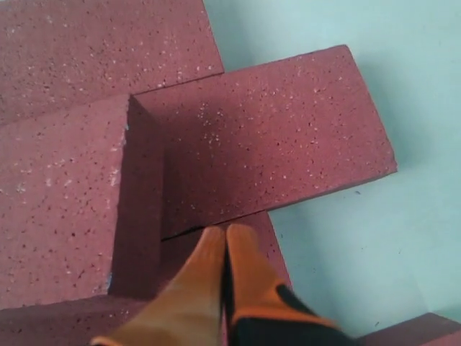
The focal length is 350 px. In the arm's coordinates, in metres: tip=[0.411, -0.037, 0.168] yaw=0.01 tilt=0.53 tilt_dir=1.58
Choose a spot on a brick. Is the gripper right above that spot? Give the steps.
Brick: at (268, 136)
Going straight down, the gripper lands at: (223, 234)
Gap right in the picture ≈ 0.035 m
Gap up in the picture ≈ 0.077 m
Picture right, in the arm's axes = (cos(yaw), sin(yaw)) = (cos(0.01), sin(0.01)) = (1.000, 0.010)
Picture up, in the arm's axes = (-sin(yaw), cos(yaw)) = (-0.010, 1.000)
Move = gap right · picture right + gap up · picture up = 0.035 · (1.000, 0.010) + 0.077 · (-0.010, 1.000) = (0.034, 0.077) m
Target = tip + move = (0.411, -0.037) + (0.034, 0.077) = (0.445, 0.040) m
Length of the move = √(0.034² + 0.077²) = 0.084 m
Lined up (within 0.02 m)? 0.084 ≥ 0.02, so no
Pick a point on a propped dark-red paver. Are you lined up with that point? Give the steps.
Propped dark-red paver: at (68, 207)
Going straight down, the gripper lands at: (223, 234)
Gap right in the picture ≈ -0.084 m
Gap up in the picture ≈ 0.016 m
Picture right, in the arm's axes = (cos(yaw), sin(yaw)) = (cos(0.01), sin(0.01)) = (1.000, 0.010)
Picture up, in the arm's axes = (-sin(yaw), cos(yaw)) = (-0.010, 1.000)
Move = gap right · picture right + gap up · picture up = -0.084 · (1.000, 0.010) + 0.016 · (-0.010, 1.000) = (-0.084, 0.015) m
Target = tip + move = (0.411, -0.037) + (-0.084, 0.015) = (0.327, -0.022) m
Length of the move = √((-0.084)² + 0.015²) = 0.085 m
Lined up (within 0.02 m)? 0.085 ≥ 0.02, so no
